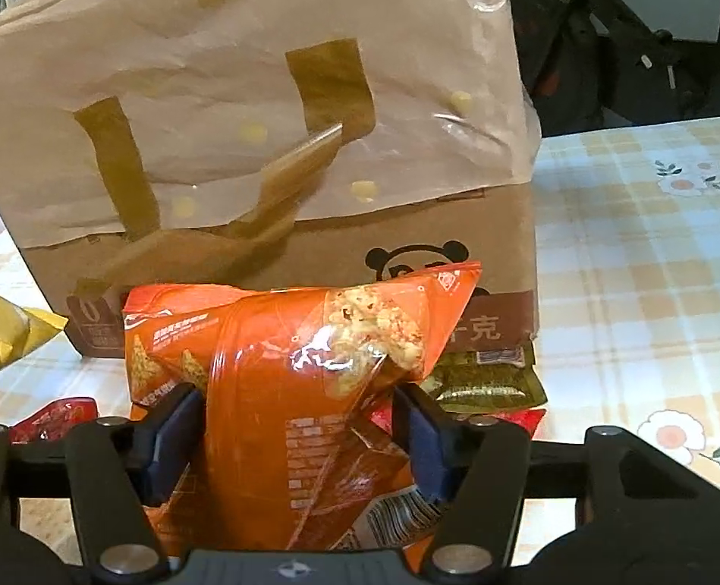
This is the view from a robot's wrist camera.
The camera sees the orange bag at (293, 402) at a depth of 11.8 centimetres.
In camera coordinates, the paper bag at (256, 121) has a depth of 21.9 centimetres.
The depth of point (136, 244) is 27.0 centimetres.
